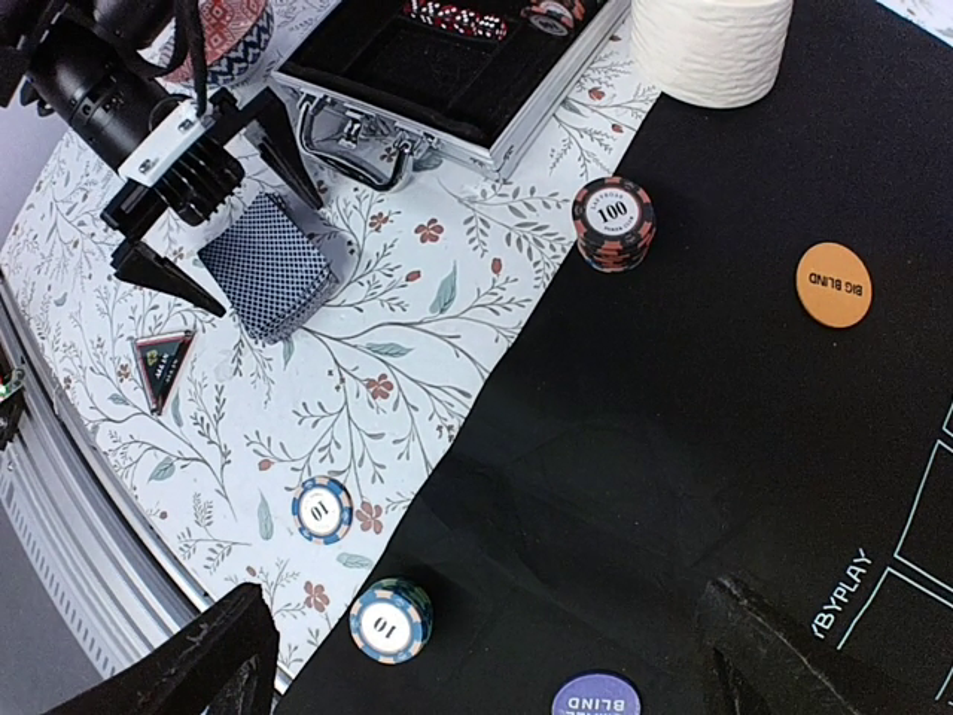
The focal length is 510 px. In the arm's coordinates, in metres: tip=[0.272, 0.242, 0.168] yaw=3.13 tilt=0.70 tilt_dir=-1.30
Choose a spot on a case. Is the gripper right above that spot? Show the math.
Case: pixel (398, 81)
Going straight down, the gripper lands at: (556, 527)
Error right in the image ≈ -0.087 m
Error up in the image ≈ 0.288 m
Image right, in the arm's axes = (cos(yaw), sin(yaw)) = (cos(3.13), sin(3.13)) = (-1.000, 0.012)
Image up, in the arm's axes = (-sin(yaw), cos(yaw)) = (-0.012, -1.000)
Move = error right × image right + error up × image up = -0.087 × (-1.000, 0.012) + 0.288 × (-0.012, -1.000) = (0.084, -0.289) m
Target = tip + move = (0.272, 0.242) + (0.084, -0.289) = (0.356, -0.047) m
Distance to move = √(0.084² + (-0.289)²) = 0.301 m
Lined up (within 0.02 m)? 0.301 ≥ 0.02, so no
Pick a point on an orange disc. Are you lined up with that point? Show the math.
Orange disc: pixel (836, 289)
Going straight down, the gripper lands at: (556, 527)
Error right in the image ≈ 0.165 m
Error up in the image ≈ 0.112 m
Image right, in the arm's axes = (cos(yaw), sin(yaw)) = (cos(3.13), sin(3.13)) = (-1.000, 0.012)
Image up, in the arm's axes = (-sin(yaw), cos(yaw)) = (-0.012, -1.000)
Move = error right × image right + error up × image up = 0.165 × (-1.000, 0.012) + 0.112 × (-0.012, -1.000) = (-0.166, -0.110) m
Target = tip + move = (0.272, 0.242) + (-0.166, -0.110) = (0.106, 0.132) m
Distance to move = √((-0.166)² + (-0.110)²) = 0.199 m
Lined up (within 0.02 m)? 0.199 ≥ 0.02, so no
